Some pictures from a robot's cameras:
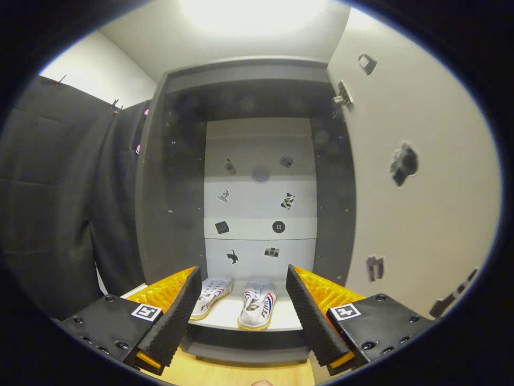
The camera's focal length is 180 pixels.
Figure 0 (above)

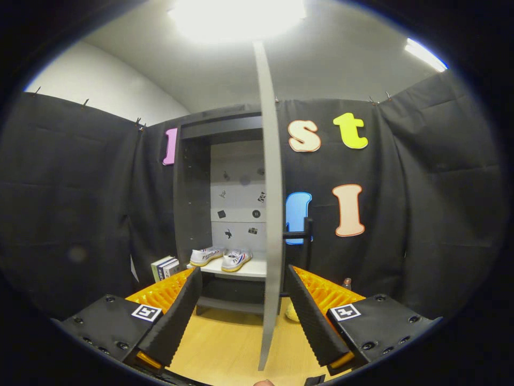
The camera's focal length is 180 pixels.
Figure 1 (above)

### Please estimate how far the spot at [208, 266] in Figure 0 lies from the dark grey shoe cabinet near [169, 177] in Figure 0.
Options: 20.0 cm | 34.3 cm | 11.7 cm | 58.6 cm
34.3 cm

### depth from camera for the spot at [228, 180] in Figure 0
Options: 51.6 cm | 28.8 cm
51.6 cm

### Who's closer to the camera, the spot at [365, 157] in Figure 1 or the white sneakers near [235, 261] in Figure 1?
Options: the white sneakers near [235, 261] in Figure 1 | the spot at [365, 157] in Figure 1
the white sneakers near [235, 261] in Figure 1

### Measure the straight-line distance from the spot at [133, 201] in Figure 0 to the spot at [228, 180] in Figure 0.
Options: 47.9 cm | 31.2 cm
47.9 cm

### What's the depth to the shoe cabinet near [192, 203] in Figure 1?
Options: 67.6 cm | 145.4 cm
67.6 cm

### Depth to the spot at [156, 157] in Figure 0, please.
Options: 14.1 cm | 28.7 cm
28.7 cm

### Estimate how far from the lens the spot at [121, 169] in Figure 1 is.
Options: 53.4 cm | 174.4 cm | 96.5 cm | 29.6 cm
96.5 cm

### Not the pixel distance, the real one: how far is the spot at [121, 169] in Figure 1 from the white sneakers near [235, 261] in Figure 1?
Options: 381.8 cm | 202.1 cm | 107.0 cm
107.0 cm

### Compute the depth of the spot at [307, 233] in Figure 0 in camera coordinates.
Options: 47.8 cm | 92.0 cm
47.8 cm

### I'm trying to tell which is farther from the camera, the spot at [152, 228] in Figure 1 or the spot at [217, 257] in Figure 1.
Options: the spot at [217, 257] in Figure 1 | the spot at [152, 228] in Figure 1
the spot at [152, 228] in Figure 1

